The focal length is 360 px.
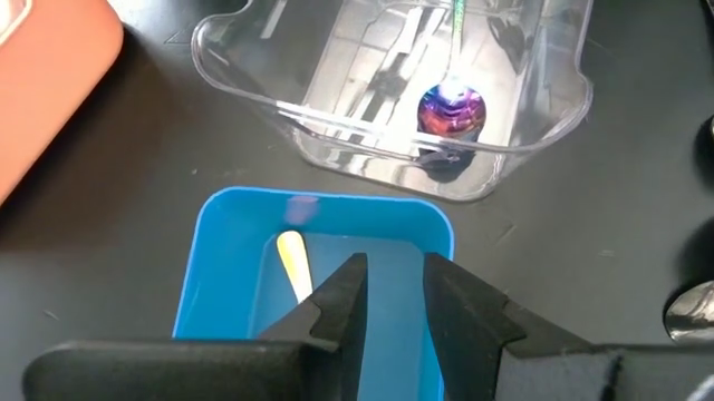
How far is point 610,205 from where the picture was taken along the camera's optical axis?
22.7 centimetres

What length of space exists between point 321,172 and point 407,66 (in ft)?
0.342

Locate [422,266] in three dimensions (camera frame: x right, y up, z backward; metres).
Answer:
(0.040, -0.040, -0.233)

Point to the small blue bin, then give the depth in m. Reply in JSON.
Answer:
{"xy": [234, 283], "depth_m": 0.217}

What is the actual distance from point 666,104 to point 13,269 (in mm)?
486

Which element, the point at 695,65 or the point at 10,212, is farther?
the point at 10,212

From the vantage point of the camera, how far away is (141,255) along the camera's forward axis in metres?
0.263

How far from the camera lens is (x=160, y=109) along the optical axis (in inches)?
11.59

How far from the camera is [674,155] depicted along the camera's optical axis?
0.230 m

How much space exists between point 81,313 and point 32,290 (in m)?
0.048

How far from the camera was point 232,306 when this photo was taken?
21.6 centimetres

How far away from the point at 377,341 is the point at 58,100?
0.291m

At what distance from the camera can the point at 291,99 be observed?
279mm

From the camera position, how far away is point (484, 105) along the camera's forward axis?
0.798 ft

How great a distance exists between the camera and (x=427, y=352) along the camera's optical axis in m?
0.215

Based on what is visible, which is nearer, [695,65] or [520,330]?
[520,330]

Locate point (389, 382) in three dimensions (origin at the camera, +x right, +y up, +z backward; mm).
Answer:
(18, -108, -217)

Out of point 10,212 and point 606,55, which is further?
point 10,212
